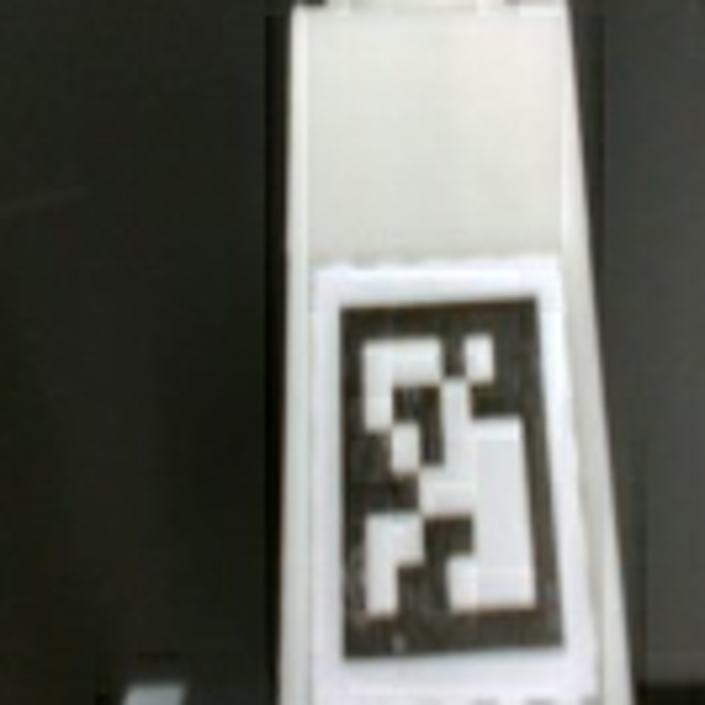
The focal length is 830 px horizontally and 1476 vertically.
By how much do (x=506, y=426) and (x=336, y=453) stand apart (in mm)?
16

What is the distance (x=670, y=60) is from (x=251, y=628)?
10.3 cm

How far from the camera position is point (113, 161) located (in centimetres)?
16.3

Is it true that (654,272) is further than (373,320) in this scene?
Yes

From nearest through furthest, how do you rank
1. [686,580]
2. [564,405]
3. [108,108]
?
[564,405]
[686,580]
[108,108]

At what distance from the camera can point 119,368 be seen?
153 millimetres

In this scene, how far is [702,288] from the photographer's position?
154 millimetres

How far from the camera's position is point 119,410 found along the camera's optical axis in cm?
15.1

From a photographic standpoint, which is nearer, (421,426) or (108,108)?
(421,426)

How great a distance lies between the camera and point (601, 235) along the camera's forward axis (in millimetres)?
157

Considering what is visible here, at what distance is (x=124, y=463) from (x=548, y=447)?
9.1 cm

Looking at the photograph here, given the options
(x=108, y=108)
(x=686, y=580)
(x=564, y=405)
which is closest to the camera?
(x=564, y=405)

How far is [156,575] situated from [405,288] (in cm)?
7.6

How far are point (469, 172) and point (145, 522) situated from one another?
81mm

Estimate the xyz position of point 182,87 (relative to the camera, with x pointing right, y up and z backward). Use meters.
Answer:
(-0.033, 0.030, -0.167)

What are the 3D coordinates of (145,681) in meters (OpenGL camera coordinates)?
(-0.034, -0.030, -0.140)

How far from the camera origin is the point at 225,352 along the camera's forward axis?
15.3 cm

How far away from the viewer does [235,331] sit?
0.154m

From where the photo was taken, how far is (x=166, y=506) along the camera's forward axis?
0.147 m

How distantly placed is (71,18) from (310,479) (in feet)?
0.374

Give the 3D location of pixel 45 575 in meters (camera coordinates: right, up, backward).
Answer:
(-0.051, -0.021, -0.145)

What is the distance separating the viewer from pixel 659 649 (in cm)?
13.9
